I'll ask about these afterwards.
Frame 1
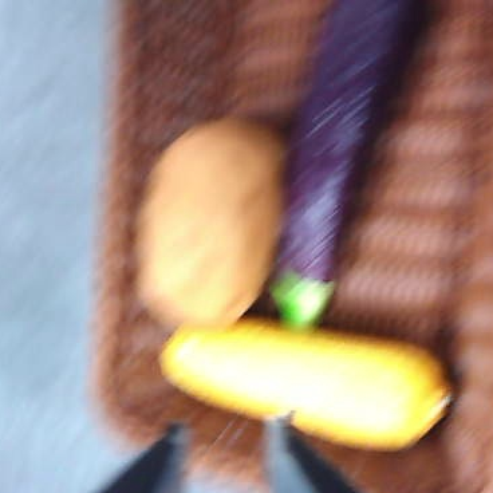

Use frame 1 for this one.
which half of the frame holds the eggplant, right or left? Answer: Right.
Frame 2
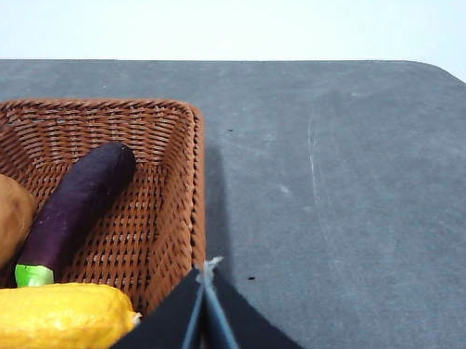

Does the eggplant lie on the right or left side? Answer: Left.
